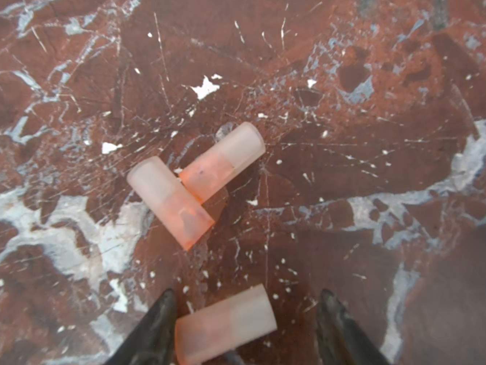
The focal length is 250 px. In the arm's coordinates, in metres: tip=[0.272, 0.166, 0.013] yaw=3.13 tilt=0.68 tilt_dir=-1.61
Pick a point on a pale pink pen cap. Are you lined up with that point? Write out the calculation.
Pale pink pen cap: pixel (225, 326)
Going straight down, the gripper lands at: (240, 297)
Error right in the image ≈ -0.006 m
Error up in the image ≈ -0.009 m
Image right, in the arm's axes = (cos(yaw), sin(yaw)) = (cos(3.13), sin(3.13)) = (-1.000, 0.012)
Image up, in the arm's axes = (-sin(yaw), cos(yaw)) = (-0.012, -1.000)
Move = error right × image right + error up × image up = -0.006 × (-1.000, 0.012) + (-0.009) × (-0.012, -1.000) = (0.006, 0.009) m
Goal = tip + move = (0.272, 0.166) + (0.006, 0.009) = (0.278, 0.175) m
Length of the move = √(0.006² + 0.009²) = 0.011 m
Lined up (within 0.02 m)? 0.011 < 0.02, so yes
